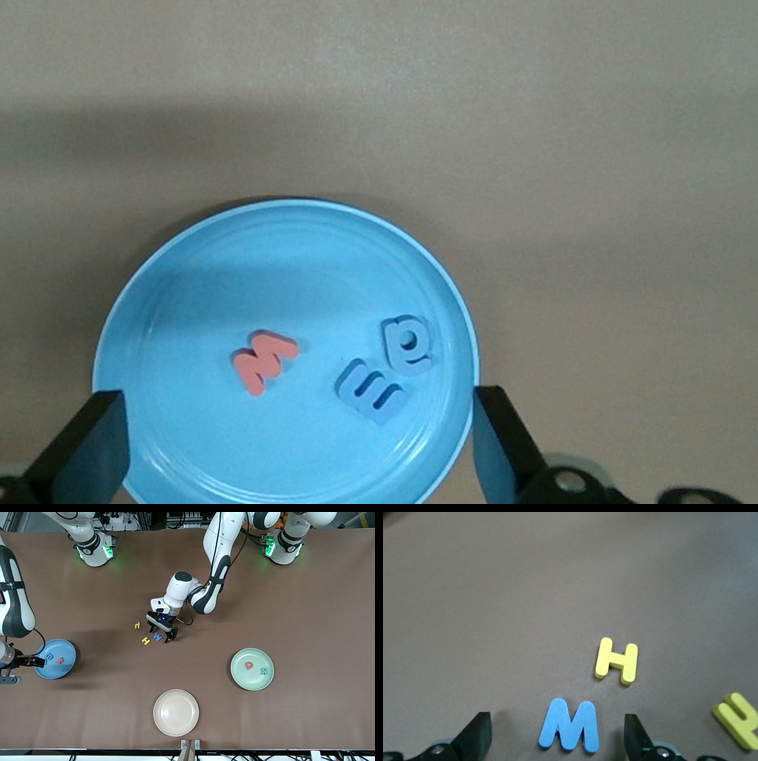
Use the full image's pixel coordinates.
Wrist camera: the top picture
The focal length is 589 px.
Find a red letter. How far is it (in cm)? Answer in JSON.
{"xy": [266, 362], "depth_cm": 30.8}
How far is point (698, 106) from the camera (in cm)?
33.1
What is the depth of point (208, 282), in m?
0.304
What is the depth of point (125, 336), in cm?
29.3
